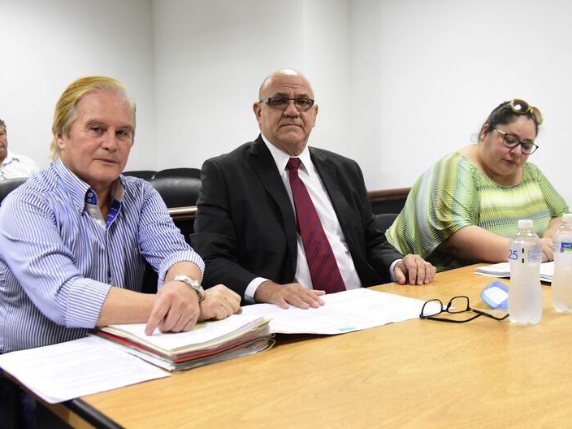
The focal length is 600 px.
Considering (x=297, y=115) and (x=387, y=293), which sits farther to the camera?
(x=297, y=115)

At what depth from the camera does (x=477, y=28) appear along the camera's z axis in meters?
4.12

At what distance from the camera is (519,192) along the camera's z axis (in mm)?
2574

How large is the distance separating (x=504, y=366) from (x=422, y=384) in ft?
0.66

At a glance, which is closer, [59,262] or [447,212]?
[59,262]

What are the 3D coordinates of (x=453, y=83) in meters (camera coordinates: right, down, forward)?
(1.20, -0.94, 4.30)

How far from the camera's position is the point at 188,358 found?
1.14m

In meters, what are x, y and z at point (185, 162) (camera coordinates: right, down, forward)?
(-1.09, -0.56, 6.50)

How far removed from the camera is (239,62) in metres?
5.53

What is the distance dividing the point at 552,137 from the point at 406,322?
2773mm

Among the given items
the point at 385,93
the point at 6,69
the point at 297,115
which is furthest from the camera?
the point at 6,69

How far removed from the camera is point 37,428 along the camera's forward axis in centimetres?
112

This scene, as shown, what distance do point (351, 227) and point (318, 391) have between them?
1271 mm

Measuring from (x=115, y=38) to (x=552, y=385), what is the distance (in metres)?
6.39

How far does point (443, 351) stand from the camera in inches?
48.9

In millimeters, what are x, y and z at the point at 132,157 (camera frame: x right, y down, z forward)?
(-1727, -646, 6737)

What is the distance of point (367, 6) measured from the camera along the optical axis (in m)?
4.85

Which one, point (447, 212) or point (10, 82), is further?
point (10, 82)

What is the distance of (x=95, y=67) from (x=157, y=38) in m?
0.76

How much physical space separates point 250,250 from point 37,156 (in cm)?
479

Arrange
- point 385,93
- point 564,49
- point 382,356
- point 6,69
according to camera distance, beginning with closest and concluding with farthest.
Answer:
point 382,356
point 564,49
point 385,93
point 6,69

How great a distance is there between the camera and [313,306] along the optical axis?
1.59 meters

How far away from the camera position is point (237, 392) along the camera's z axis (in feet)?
3.35
